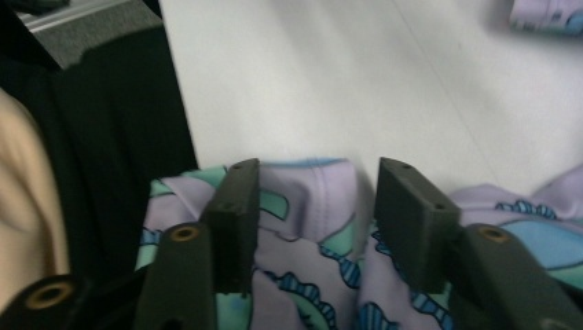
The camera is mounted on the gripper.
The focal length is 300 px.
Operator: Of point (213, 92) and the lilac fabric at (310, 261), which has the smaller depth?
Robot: The lilac fabric at (310, 261).
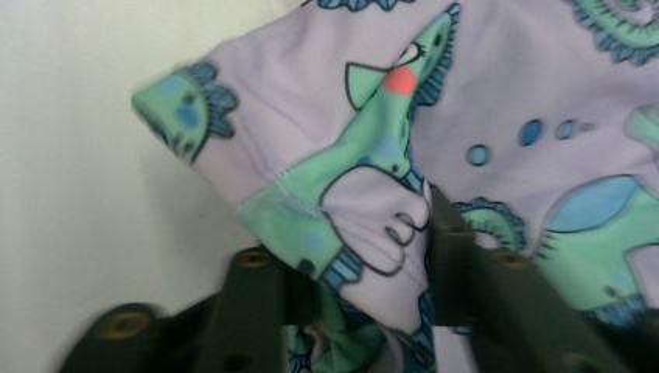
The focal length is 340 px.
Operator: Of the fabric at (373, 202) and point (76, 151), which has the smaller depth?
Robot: The fabric at (373, 202).
